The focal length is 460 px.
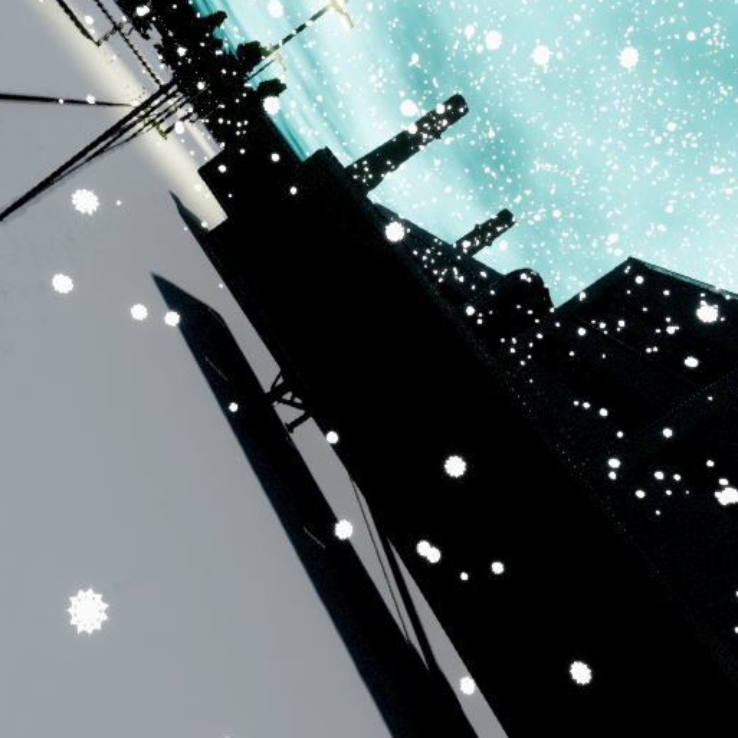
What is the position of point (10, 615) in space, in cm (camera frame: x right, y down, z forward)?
(-227, 154, 288)

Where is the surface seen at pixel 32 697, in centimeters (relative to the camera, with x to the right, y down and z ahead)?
(-201, 194, 273)

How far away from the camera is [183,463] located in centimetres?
571

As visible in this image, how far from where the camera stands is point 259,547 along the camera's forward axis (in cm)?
618

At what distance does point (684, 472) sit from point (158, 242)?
55.7 ft

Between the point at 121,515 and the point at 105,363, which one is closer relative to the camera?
the point at 121,515

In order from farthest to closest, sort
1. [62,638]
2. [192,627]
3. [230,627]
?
[230,627]
[192,627]
[62,638]

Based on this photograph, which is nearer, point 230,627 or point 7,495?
point 7,495

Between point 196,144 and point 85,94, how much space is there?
25575mm

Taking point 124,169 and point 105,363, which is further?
point 124,169

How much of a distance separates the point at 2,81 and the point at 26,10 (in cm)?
736

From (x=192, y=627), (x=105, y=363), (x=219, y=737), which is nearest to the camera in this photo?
(x=219, y=737)

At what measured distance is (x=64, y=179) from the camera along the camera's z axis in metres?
7.42

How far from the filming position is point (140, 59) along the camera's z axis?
116ft

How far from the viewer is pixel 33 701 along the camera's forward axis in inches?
107

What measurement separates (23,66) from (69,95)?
1590 millimetres

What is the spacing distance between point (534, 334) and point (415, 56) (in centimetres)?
1535

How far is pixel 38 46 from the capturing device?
1040cm

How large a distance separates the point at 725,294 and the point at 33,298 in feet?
75.1

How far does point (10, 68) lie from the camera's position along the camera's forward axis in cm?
788

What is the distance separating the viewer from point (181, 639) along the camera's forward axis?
13.2 ft

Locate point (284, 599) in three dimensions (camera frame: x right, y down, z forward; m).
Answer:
(-1.10, 2.91, 5.96)

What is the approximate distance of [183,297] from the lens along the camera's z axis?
9.64 m
